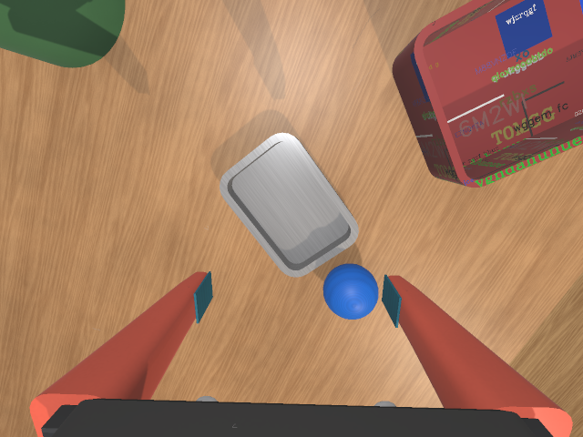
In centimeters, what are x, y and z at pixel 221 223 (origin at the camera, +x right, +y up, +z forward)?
(-5.5, -0.4, 21.9)

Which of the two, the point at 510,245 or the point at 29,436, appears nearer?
the point at 510,245

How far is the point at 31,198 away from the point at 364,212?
10.44 inches

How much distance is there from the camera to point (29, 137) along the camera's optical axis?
21.1cm

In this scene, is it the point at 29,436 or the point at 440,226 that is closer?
the point at 440,226

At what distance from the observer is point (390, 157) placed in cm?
19.8

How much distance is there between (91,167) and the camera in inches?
8.44

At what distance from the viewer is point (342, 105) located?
0.627 feet

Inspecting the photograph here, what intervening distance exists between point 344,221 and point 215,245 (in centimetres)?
10.4

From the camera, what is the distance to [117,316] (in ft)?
0.81

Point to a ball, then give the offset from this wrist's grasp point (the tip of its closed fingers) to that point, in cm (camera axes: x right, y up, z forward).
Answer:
(351,291), offset (3.7, -1.9, 6.1)

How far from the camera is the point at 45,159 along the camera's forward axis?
21.5 cm

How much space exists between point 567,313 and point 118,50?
4.278 ft

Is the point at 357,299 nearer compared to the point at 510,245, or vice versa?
the point at 357,299

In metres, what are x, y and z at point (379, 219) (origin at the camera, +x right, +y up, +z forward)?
(0.066, -0.001, 0.210)

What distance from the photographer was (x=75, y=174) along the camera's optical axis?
0.22m

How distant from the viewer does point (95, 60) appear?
193 millimetres

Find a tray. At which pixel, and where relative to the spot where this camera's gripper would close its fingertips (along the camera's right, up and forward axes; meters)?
(289, 206), offset (-0.004, 0.039, 0.084)

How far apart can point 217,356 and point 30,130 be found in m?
0.23
